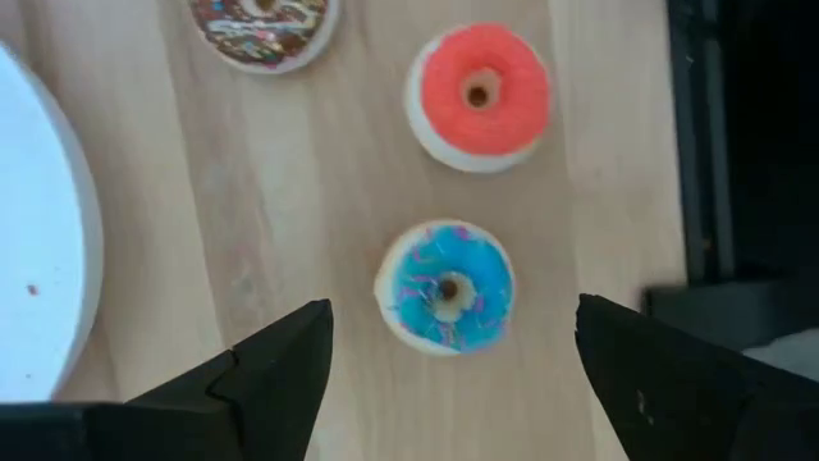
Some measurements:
Suppose a haze effect is added that grows stronger toward the bottom of the picture; which of the small blue donut located at <444, 282> or the small brown sprinkled donut located at <269, 33> looks hazier?

the small blue donut

When the small brown sprinkled donut located at <269, 33> is spotted after the small blue donut located at <444, 282> during a straight side-to-side glance across the photo, toward which side, right or left, is the glance moving?

left

If pixel rows were numbered from the bottom of the photo upward, which of the small blue donut located at <444, 282> or the small brown sprinkled donut located at <269, 33> would sit on a higher-numbered row?

the small brown sprinkled donut

In standard image coordinates, is the x value of the small brown sprinkled donut located at <269, 33> greater than half the image width?

no

The white plate located at <49, 210> would fall on which page of a book spread, left or right, if the image is printed as-is?

left

